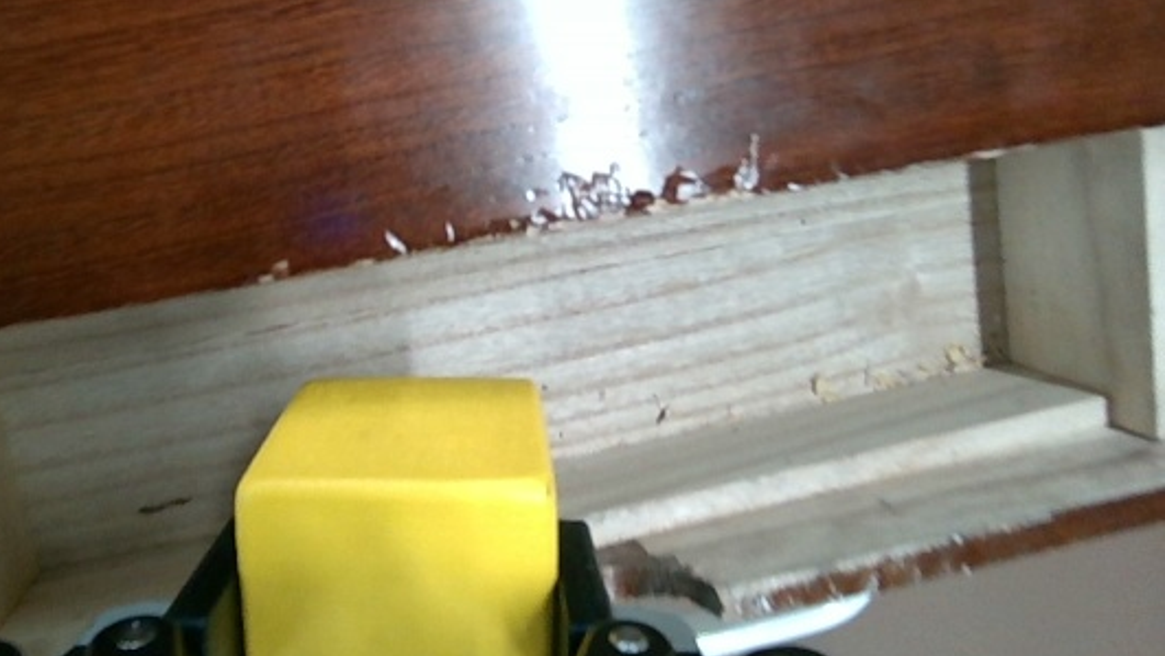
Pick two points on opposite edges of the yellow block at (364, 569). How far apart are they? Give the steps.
Physical size: about 4.8 cm
Endpoints: (240, 569), (556, 569)
Size in the image = 556 - 240 = 316 px
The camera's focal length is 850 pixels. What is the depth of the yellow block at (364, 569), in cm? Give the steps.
Distance = focal length * physical size / size in the image = 850 * 4.8 / 316 = 12.9 cm
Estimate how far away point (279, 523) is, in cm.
12.9
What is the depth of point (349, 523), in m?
0.128
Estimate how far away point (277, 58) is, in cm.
14.6
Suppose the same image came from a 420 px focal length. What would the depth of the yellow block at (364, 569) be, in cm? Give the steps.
Distance = focal length * physical size / size in the image = 420 * 4.8 / 316 = 6.4 cm
